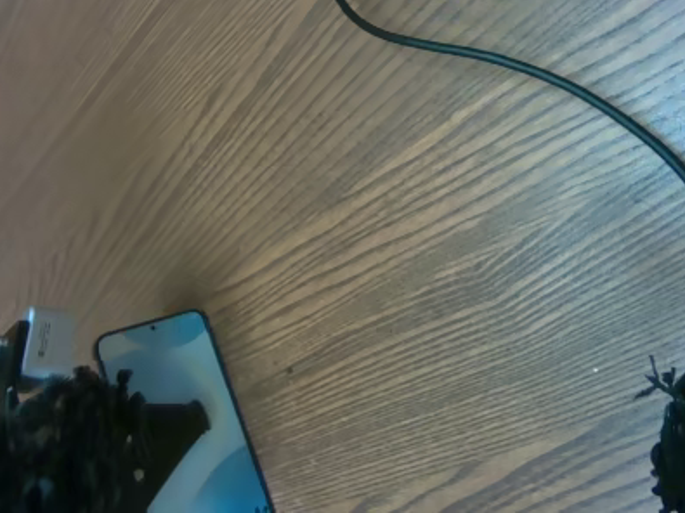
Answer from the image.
**Euclidean distance, fingertips → the small white block located at [51, 342]? Answer in centimeters. Round it. Don't use digits.**
thirty centimetres

**Tell me how far the end effector's fingertips are from the blue-screened phone located at [188, 383]. Answer in centimeters. Round it. Don't use digits.**
thirty-three centimetres

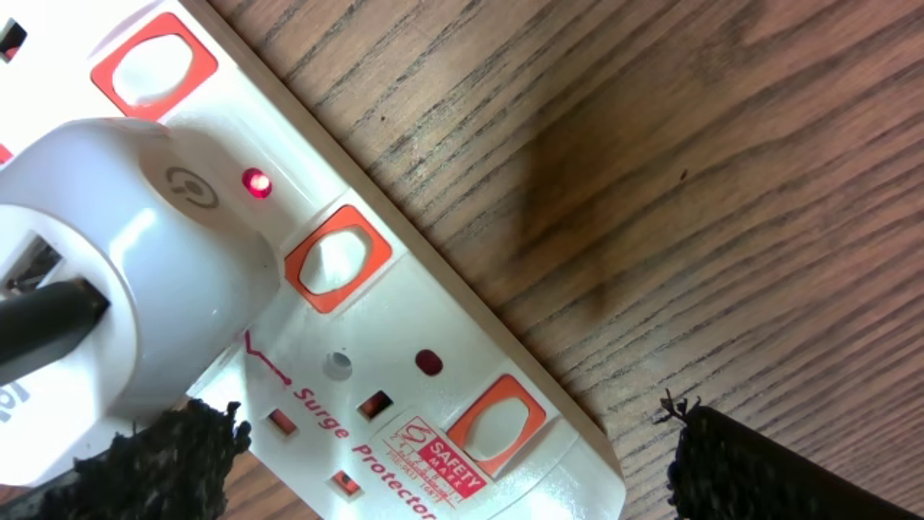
**Euclidean distance, fingertips → the red lamp located at [259, 184]? Answer in centimeters. Round it. Don't use digits.**
seven centimetres

**Tell me how far the end effector's fingertips are from the socket located at [361, 390]. Answer in centimeters. Round it. Don't use digits.**
three centimetres

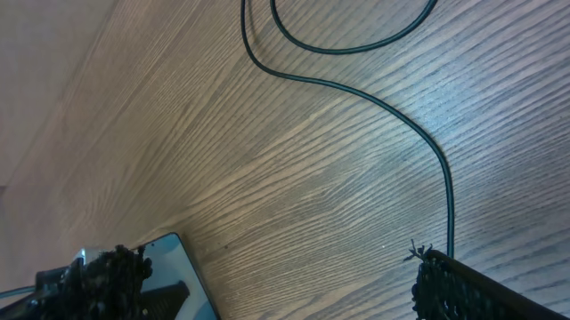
**Euclidean distance, fingertips → the charger located at [443, 164]? Answer in centimeters. Round it. Don't use digits.**
nineteen centimetres

